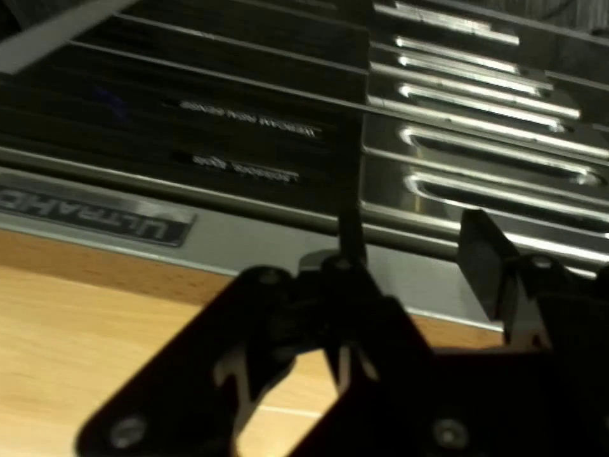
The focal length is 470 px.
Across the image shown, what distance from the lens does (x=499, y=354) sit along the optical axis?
91 mm

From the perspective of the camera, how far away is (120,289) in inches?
7.67

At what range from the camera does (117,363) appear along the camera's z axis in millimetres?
217

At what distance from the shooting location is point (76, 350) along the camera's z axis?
215 mm

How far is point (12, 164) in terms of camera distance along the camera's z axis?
0.225 metres

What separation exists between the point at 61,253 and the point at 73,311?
0.085ft

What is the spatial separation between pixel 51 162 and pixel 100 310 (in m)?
0.075

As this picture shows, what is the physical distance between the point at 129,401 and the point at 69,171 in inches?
6.62

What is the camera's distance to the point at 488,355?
9.1 cm

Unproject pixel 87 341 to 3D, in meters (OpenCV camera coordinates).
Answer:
(-0.095, 0.049, 0.211)

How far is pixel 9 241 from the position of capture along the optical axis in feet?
0.640

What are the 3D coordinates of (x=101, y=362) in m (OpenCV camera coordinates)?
(-0.091, 0.060, 0.217)

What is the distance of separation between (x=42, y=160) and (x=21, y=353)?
8.8 cm

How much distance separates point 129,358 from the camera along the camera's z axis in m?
0.214

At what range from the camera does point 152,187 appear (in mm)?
222

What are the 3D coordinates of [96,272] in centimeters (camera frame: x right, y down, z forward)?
(-8.4, 1.8, 19.5)
